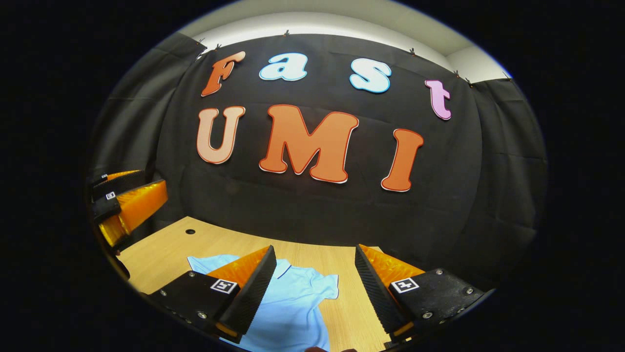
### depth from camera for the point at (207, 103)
~563 mm.

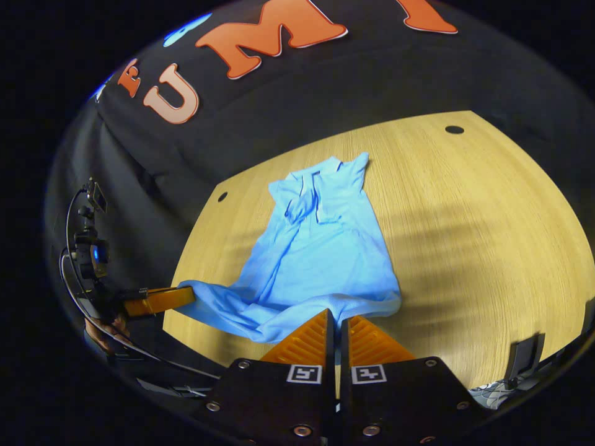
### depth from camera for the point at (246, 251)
~433 mm.

